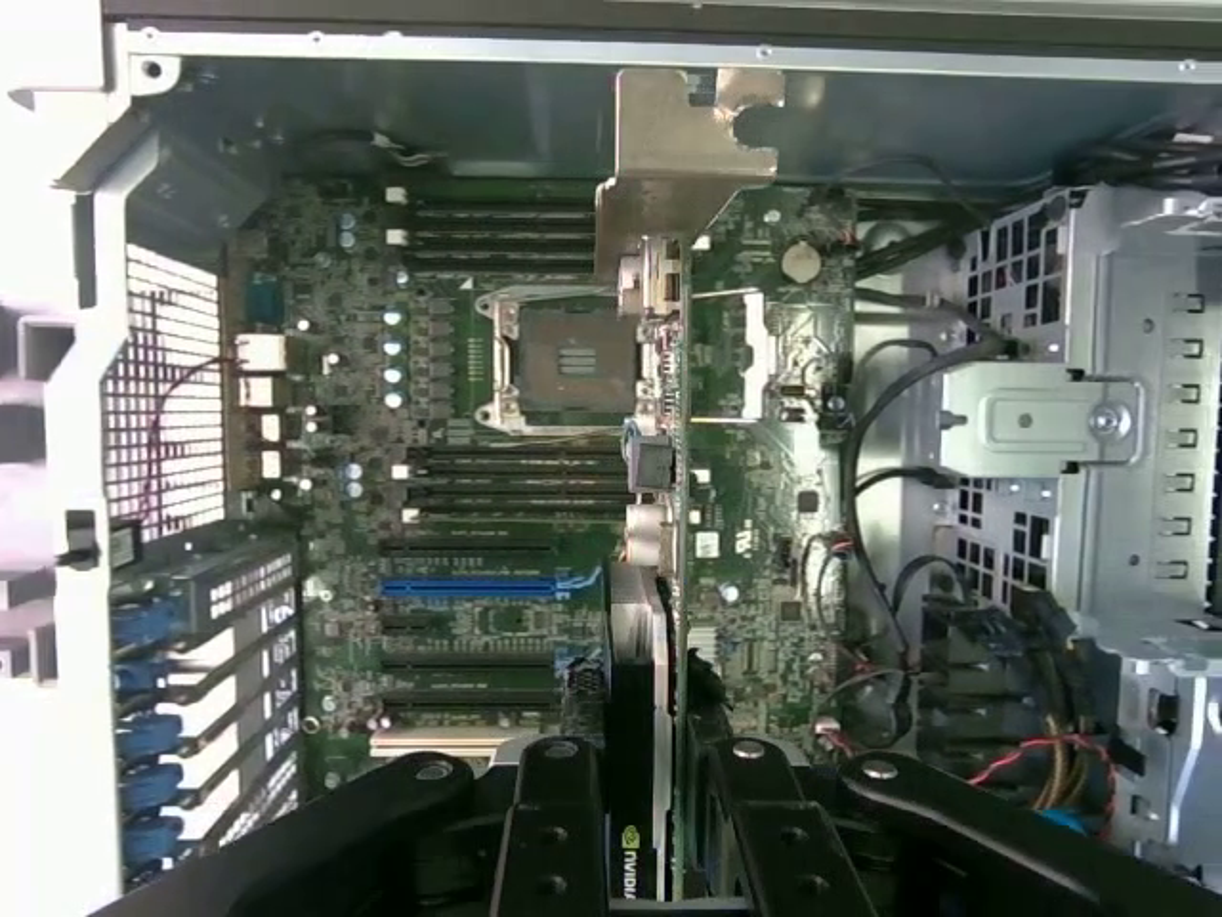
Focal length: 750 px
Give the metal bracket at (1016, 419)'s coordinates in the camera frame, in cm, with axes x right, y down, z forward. (17.1, -2.0, 31.3)
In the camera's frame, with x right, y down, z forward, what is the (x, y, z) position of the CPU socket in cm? (-2.2, -5.7, 38.2)
